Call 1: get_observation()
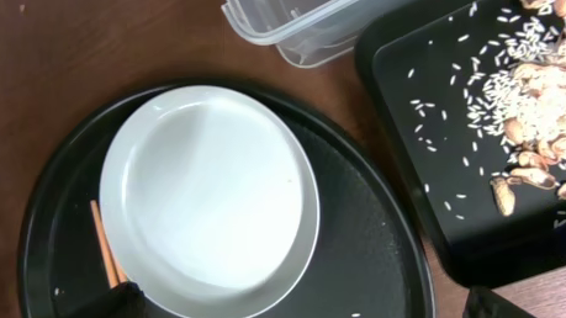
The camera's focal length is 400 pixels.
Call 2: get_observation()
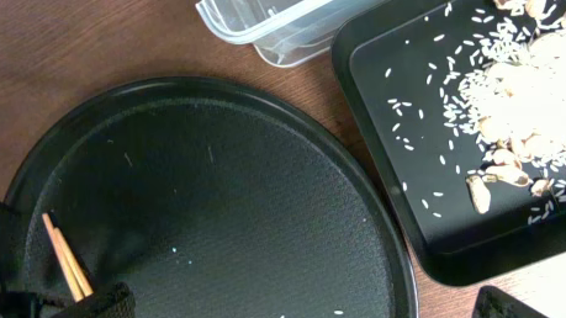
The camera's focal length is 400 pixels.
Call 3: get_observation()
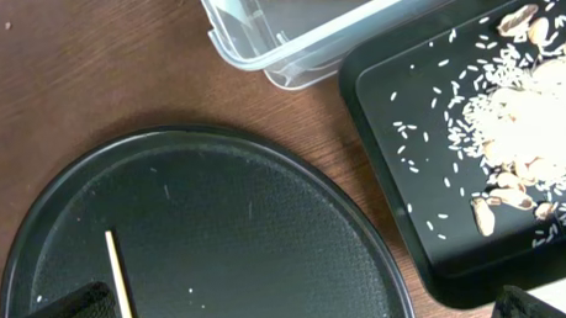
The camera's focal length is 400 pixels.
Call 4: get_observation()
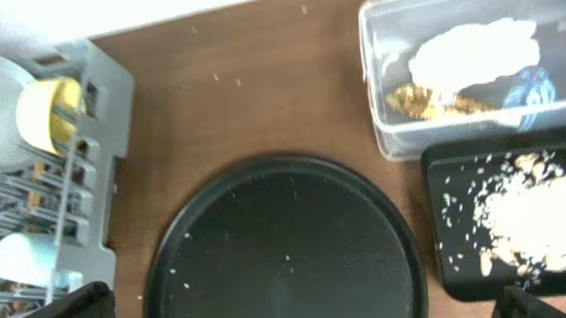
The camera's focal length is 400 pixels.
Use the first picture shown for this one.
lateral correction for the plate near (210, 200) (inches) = 3.0 to the left
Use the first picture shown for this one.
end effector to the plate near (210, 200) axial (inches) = 8.4
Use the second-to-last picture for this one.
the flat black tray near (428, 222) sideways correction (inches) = 3.6 to the right
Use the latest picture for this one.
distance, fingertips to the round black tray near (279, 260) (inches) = 17.2
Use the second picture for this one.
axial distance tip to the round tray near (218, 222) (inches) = 7.9
